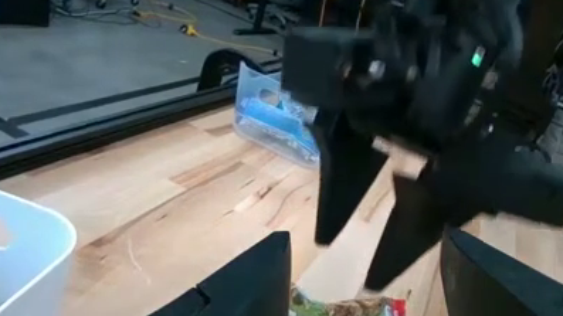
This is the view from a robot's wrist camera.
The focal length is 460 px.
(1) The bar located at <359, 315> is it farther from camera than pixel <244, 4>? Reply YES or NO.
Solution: NO
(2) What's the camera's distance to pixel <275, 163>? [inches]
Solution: Looks like 20.7 inches.
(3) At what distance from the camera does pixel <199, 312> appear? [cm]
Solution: Depth: 6.7 centimeters.
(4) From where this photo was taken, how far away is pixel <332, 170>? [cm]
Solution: Roughly 27.8 centimeters.
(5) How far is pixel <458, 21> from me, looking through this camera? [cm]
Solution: Close to 20.0 centimeters.
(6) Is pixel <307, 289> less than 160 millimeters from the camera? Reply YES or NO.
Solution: NO
